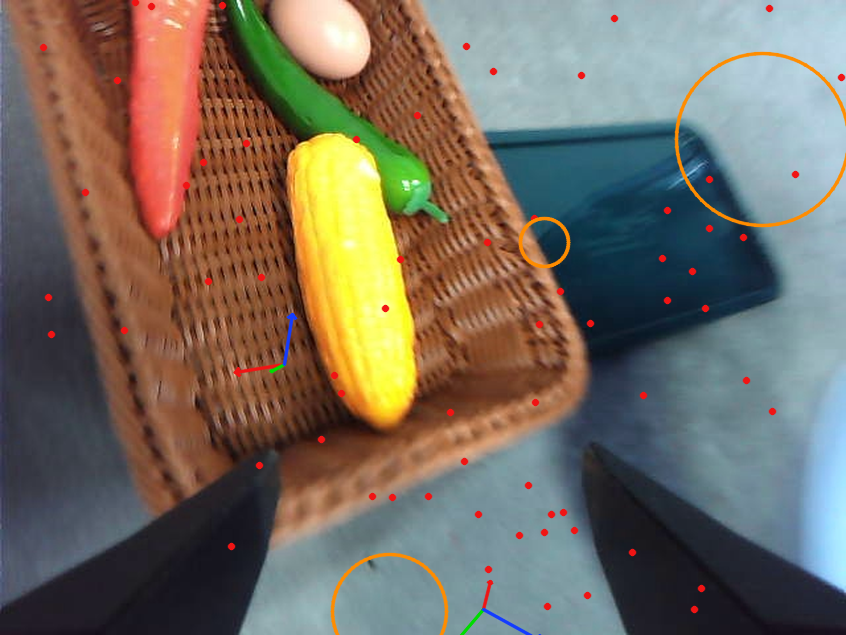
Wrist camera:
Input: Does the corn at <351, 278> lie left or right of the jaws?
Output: left
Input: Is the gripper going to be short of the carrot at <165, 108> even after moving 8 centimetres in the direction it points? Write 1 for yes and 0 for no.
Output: 1
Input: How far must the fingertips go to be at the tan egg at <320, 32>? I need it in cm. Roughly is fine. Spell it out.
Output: twenty-eight centimetres
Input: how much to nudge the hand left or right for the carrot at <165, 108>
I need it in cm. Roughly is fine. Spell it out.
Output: left twelve centimetres
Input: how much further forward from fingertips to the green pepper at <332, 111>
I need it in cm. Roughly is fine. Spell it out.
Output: twenty-three centimetres
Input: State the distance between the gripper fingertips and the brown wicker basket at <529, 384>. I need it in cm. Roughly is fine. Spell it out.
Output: sixteen centimetres
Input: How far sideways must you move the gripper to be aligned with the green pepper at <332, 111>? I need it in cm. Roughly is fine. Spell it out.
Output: left five centimetres
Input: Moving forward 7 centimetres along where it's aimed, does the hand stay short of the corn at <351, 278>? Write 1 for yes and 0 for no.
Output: 1
